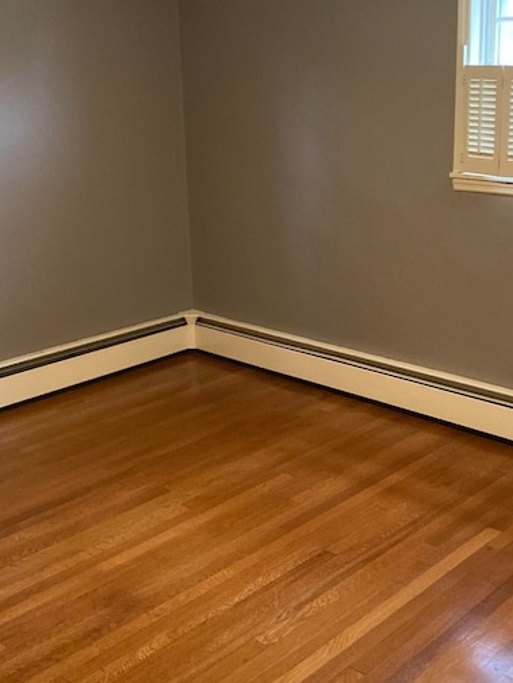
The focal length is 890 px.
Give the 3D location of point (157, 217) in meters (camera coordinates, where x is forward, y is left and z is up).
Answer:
(4.74, 0.52, 0.66)

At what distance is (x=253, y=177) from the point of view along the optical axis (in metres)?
4.46

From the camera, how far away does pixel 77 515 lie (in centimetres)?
329

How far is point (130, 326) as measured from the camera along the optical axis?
4757 millimetres

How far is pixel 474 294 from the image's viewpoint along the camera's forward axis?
3.69 m

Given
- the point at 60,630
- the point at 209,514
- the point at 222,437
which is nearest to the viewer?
the point at 60,630

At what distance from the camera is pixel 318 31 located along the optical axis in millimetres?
3960

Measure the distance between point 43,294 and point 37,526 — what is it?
1.44m

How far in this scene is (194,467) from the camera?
3627 mm

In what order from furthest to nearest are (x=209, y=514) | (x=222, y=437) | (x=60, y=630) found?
(x=222, y=437) → (x=209, y=514) → (x=60, y=630)

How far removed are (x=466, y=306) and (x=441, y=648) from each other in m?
1.65

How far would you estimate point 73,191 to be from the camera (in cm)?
436

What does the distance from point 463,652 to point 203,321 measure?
2.81 metres

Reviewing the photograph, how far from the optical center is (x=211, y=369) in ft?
15.5

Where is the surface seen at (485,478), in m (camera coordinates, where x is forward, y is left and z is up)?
(3.41, -0.88, -0.53)

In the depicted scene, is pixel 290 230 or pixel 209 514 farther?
pixel 290 230

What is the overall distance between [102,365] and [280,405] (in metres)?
0.99

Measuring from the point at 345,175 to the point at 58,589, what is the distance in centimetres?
219

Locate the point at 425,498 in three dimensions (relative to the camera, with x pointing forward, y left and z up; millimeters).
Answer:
(3279, -625, -578)

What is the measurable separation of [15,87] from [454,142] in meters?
1.98

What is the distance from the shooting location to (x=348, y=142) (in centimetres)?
398

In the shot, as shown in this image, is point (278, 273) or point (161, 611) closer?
point (161, 611)
